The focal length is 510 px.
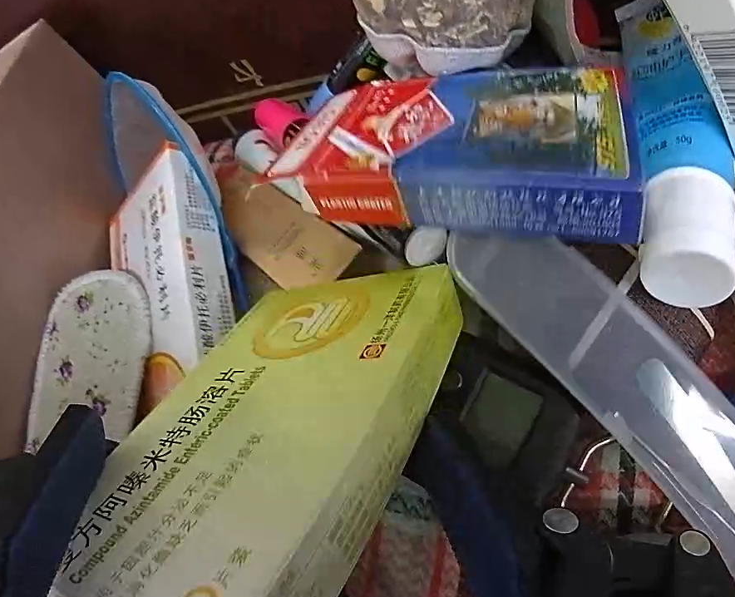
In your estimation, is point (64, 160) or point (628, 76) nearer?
point (628, 76)

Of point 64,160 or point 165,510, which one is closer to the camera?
point 165,510

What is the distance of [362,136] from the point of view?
14.6 cm

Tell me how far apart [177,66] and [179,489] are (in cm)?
23.4

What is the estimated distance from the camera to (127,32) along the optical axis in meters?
0.226

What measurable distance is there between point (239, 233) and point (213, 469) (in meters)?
0.125

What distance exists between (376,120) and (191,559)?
0.416 feet

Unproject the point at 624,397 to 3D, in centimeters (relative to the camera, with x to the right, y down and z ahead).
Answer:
(7.1, 2.7, 12.6)

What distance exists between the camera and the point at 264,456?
0.104 metres

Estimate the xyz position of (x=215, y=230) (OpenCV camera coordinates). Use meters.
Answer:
(-0.060, -0.027, 0.197)

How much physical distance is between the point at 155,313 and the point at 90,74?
14.7cm

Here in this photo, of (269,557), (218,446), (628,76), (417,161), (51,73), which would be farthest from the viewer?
(51,73)

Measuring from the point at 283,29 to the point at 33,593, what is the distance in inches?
9.55

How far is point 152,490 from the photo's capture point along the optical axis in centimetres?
10.0

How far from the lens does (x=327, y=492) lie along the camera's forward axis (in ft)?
0.303

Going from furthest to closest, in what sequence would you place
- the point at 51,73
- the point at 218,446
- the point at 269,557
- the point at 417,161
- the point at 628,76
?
the point at 51,73 > the point at 628,76 > the point at 417,161 > the point at 218,446 > the point at 269,557

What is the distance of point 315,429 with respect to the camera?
0.353ft

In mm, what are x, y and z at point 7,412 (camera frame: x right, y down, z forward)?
(-148, 51, 173)

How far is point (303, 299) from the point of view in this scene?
160 mm

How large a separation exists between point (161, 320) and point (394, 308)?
0.096 m

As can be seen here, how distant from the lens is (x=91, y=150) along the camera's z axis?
0.225 metres

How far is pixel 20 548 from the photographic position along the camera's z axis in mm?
59
